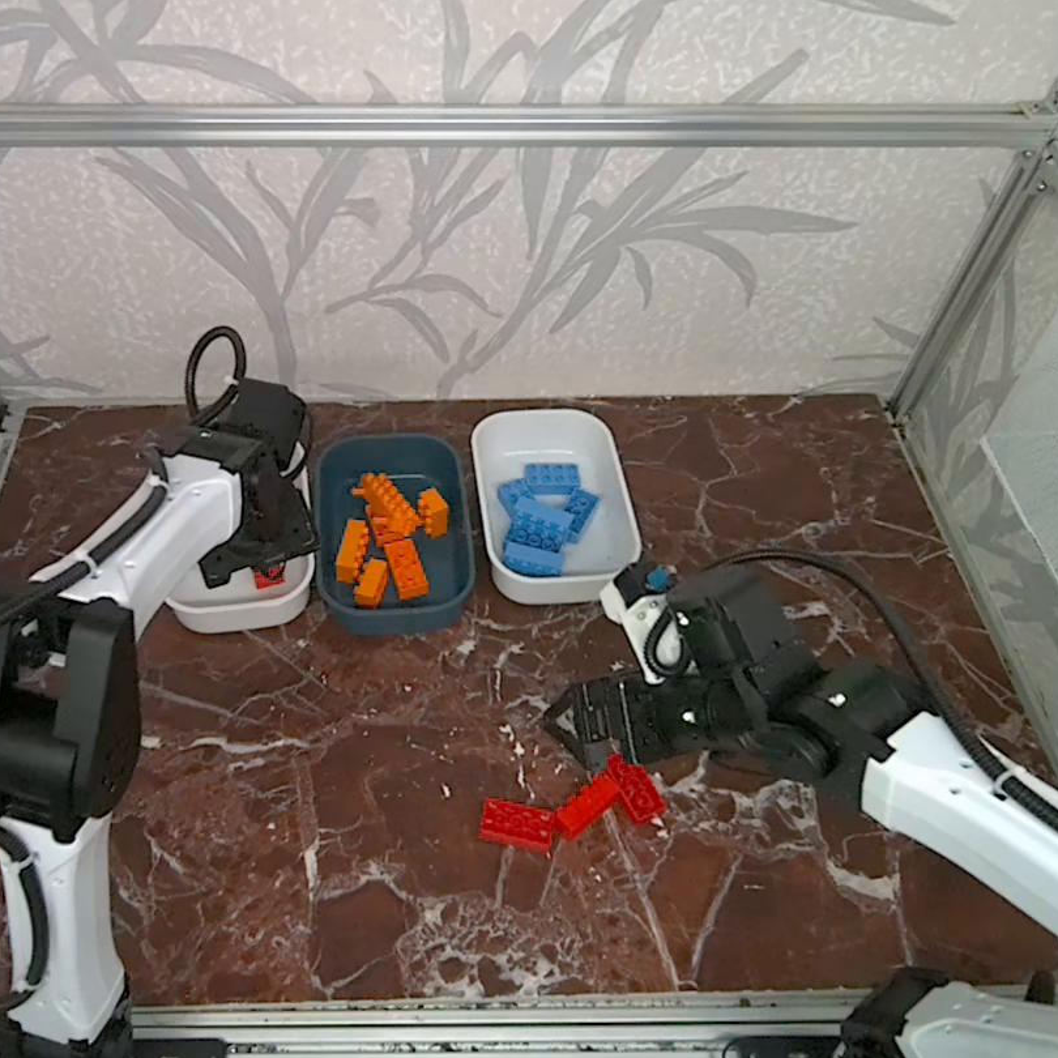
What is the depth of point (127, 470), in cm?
116.6
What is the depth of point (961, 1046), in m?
0.594
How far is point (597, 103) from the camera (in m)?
0.970
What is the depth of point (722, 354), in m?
1.223
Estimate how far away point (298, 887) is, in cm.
85.0
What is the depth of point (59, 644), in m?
0.566
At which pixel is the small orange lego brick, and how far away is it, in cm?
(431, 511), 107.0 cm
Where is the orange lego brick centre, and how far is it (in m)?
(368, 593), 1.025 m
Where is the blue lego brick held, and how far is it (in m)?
(542, 480), 1.131 m
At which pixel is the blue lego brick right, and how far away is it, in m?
(513, 495), 1.109 m
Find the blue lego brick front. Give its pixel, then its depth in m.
(580, 504), 1.091 m
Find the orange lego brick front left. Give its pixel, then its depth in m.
(409, 571), 1.044 m
